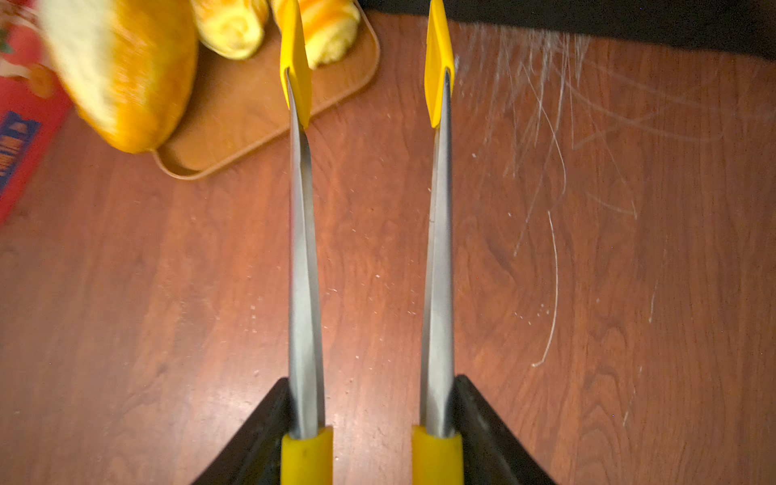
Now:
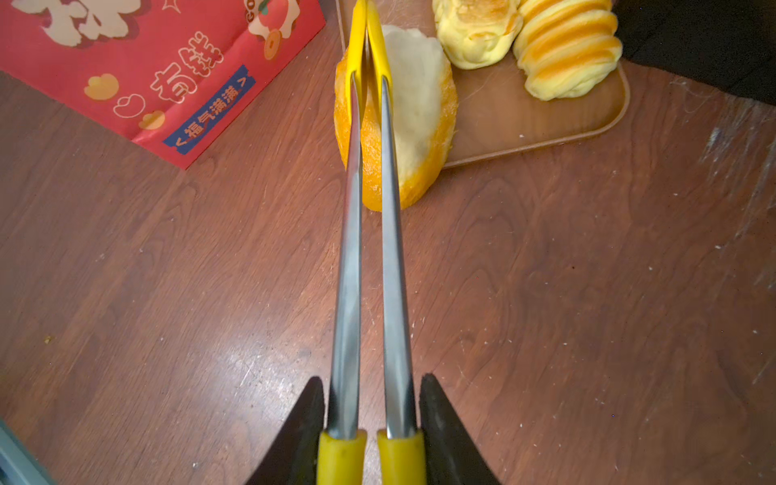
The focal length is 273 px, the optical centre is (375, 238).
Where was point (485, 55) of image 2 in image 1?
[245, 38]
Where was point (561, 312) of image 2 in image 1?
[370, 250]
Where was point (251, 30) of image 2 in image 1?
[1, 73]
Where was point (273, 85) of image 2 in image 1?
[66, 123]
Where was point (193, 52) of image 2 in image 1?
out of view
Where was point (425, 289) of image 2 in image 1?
[255, 272]
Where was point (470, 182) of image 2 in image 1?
[273, 162]
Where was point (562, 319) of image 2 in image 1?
[372, 256]
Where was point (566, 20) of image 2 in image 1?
out of view
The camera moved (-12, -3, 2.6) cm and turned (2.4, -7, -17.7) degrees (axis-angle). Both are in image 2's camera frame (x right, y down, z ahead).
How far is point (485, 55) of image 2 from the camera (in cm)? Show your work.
In image 1: (245, 38)
Lens distortion: small, but non-square pixels can throw off triangulation
Depth ≈ 22.6 cm
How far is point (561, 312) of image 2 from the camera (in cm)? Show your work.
In image 1: (370, 250)
Lens distortion: small
Without the rotation = (370, 250) rotated by (-2.4, 7, 17.7) degrees = (398, 264)
Shift in x = 398 − 561 = -163 px
Pixels from centre = 398 − 375 = 23 px
Depth = (focal length × move right − pixels from centre × move ahead) / shift = (273 × (-12) − 23 × 2.6) / (-163) = (-3276 − 59.8) / (-163) = -3335.8 / (-163) = 20.5 cm
